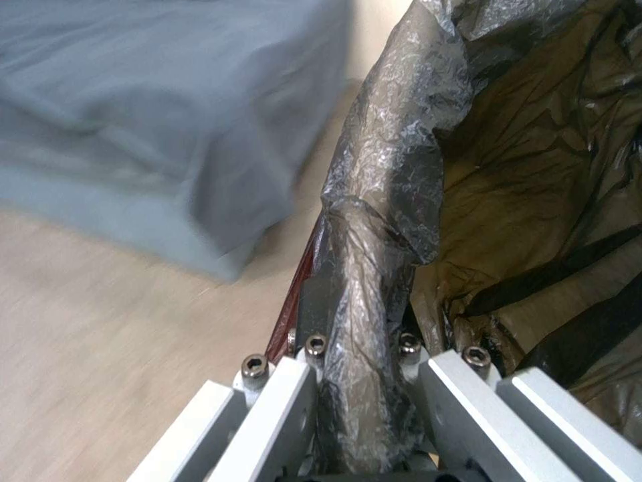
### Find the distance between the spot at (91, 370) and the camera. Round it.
About 22 in

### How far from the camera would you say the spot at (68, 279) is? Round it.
About 25 in

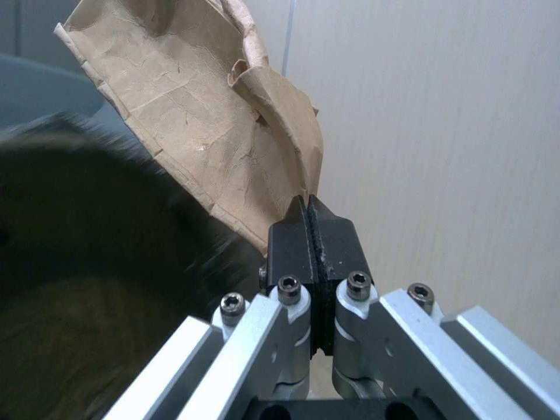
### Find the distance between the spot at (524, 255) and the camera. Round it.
About 31 in

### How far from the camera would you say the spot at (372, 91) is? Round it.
About 39 in

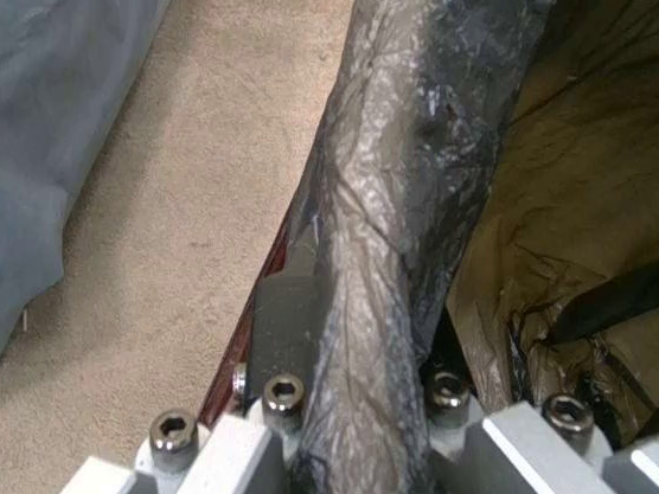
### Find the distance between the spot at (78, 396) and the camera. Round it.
About 23 in

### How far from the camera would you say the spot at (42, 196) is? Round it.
About 20 in

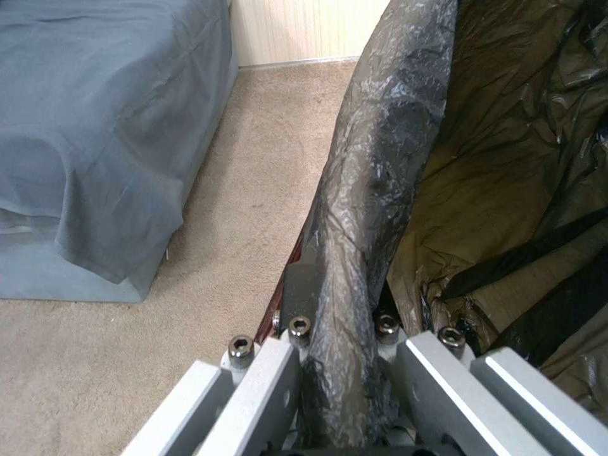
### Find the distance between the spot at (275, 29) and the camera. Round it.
About 40 in

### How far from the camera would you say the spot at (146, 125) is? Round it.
About 20 in

